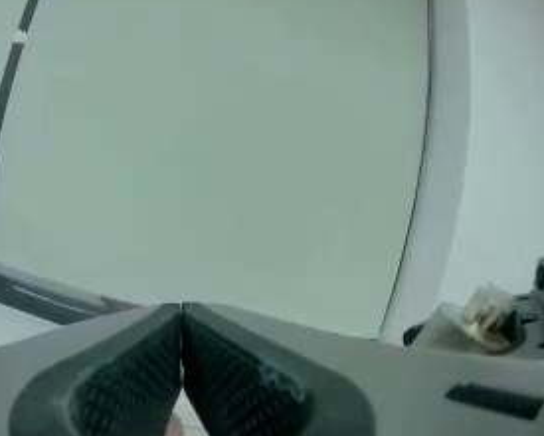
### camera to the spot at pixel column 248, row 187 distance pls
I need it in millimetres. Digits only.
1092

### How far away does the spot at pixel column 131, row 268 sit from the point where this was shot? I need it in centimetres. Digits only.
101.4

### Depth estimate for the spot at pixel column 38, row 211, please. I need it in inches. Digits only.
34.5

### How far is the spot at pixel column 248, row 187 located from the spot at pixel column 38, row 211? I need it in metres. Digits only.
0.794

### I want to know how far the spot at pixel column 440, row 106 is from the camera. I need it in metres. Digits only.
1.240

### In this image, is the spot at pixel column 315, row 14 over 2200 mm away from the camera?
no

